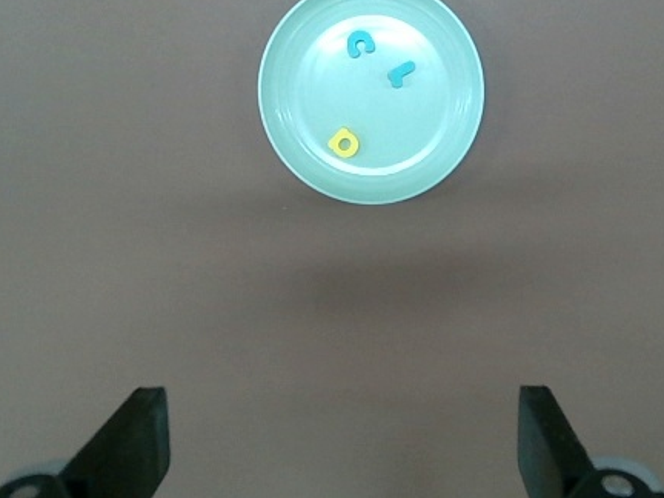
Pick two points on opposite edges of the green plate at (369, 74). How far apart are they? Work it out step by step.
Physical span ≈ 19.7 cm
Edge pixels: (258, 90), (483, 90)
Span in pixels = 483 - 258 = 225 px
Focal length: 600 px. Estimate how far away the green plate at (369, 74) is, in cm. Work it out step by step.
Depth = focal length × physical span / span in pixels = 600 × 19.7 / 225 = 52.5 cm
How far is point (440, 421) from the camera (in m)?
0.602
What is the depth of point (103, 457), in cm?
11.6
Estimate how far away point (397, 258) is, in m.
0.572
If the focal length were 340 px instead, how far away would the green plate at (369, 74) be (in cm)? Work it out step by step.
Depth = focal length × physical span / span in pixels = 340 × 19.7 / 225 = 29.8 cm
